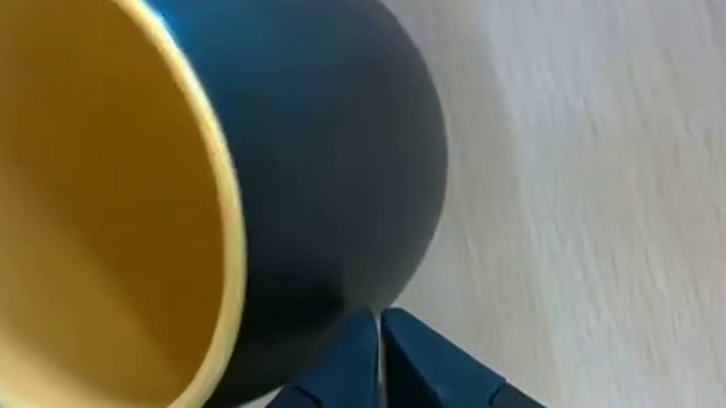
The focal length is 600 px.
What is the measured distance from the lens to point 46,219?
0.132 meters

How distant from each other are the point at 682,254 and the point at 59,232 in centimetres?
15.4

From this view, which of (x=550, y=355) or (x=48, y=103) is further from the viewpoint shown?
(x=550, y=355)

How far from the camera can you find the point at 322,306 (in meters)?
0.101

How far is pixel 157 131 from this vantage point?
143 millimetres

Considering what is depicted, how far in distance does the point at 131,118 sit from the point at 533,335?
127 millimetres

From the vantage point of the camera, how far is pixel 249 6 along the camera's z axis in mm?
95

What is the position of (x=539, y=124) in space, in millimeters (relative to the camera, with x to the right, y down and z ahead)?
(48, -22, 166)

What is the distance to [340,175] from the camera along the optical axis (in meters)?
0.101

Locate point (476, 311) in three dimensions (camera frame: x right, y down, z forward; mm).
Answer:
(35, 33, 184)

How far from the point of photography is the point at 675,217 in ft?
0.515

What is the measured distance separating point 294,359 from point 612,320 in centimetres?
10.5

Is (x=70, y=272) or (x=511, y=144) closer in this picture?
(x=70, y=272)

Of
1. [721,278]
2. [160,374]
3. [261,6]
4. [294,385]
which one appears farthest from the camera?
[721,278]

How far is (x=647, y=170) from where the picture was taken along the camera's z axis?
0.516 ft

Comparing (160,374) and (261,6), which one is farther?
(160,374)

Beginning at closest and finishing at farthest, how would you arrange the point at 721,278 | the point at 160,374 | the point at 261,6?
the point at 261,6 → the point at 160,374 → the point at 721,278

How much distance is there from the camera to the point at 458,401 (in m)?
0.069

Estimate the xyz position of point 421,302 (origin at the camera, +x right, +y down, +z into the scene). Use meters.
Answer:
(0.019, 0.031, 0.191)

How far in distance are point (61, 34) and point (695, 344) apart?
0.171 m

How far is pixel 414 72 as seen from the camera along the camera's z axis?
12.8 centimetres

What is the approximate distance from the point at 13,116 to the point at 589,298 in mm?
152

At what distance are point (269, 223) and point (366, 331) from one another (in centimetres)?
2.3
